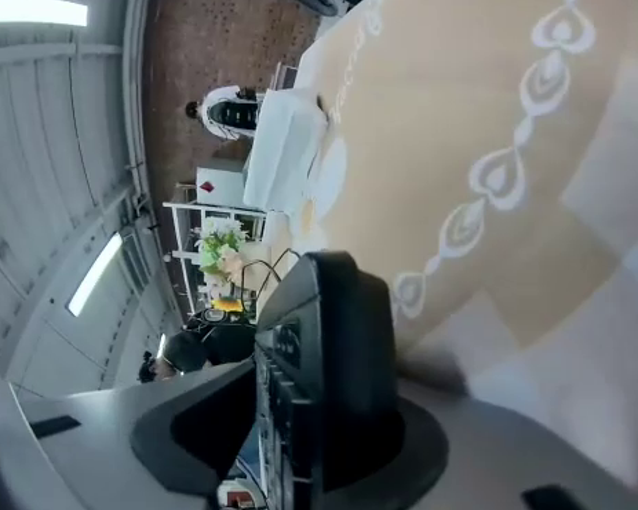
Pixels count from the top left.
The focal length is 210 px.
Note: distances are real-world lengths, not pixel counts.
<question>Please give distance of point (299, 97) from point (166, 200). No need to be exact.</question>
<answer>3.9 m</answer>
<question>Please give distance of point (128, 359) from point (221, 228). No need to be exact.</question>
<answer>4.6 m</answer>
<question>Please give distance of point (113, 370) from point (175, 359). No need to be exact.</question>
<answer>2.7 m</answer>
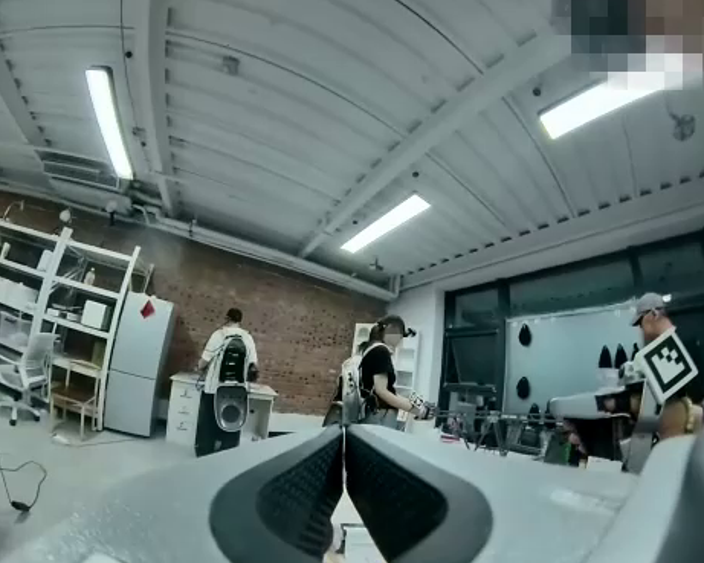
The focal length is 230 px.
<question>Please give distance of point (301, 109) from point (445, 193). No need to be exact.</question>
<answer>1.5 m</answer>
<question>Please give distance of point (211, 258) from point (194, 183). No need to be exact.</question>
<answer>1.1 m</answer>
<question>Please give distance of point (144, 252) from point (216, 290). No need to be exact.</question>
<answer>1.2 m</answer>
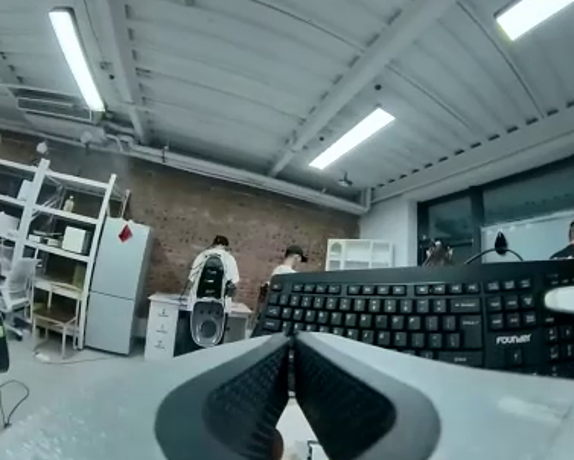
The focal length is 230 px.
<question>Please give distance of point (189, 177) from point (396, 166). No need to be exact.</question>
<answer>3.1 m</answer>
<question>Please give distance of point (207, 314) from point (273, 15). No need to be exact.</question>
<answer>2.6 m</answer>
<question>Please give distance of point (220, 90) from point (117, 119). No need to be exact.</question>
<answer>1.7 m</answer>
